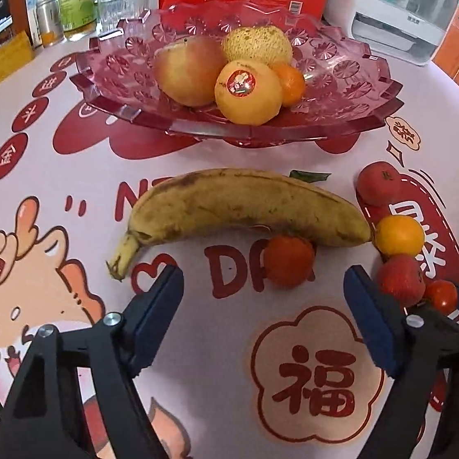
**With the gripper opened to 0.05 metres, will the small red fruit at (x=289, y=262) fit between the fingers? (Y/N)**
Y.

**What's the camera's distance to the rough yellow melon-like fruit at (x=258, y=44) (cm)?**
19.9 centimetres.

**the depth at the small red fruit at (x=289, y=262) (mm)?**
128 millimetres.

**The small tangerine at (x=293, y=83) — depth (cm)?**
20.2 centimetres.

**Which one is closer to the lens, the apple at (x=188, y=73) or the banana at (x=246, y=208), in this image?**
The banana.

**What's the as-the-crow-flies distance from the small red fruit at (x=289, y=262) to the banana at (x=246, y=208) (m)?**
0.036 metres.

